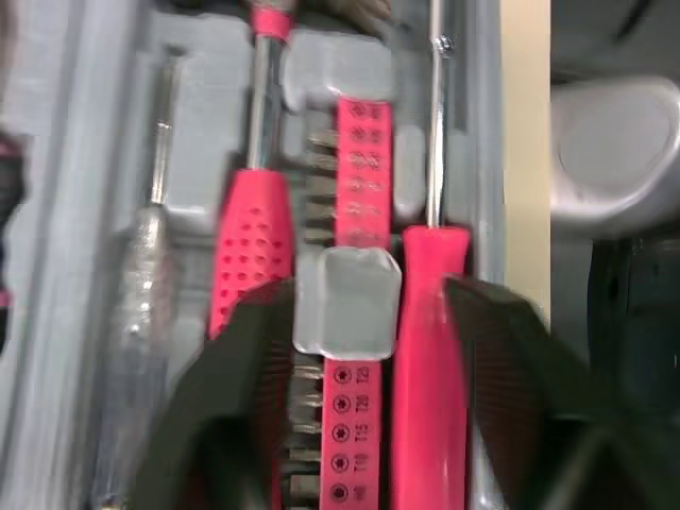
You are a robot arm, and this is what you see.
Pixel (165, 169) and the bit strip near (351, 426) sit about 91 millimeters from each other.
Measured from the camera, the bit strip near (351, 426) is 114 millimeters away.
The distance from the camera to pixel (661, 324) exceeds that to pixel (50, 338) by 82 millimeters.
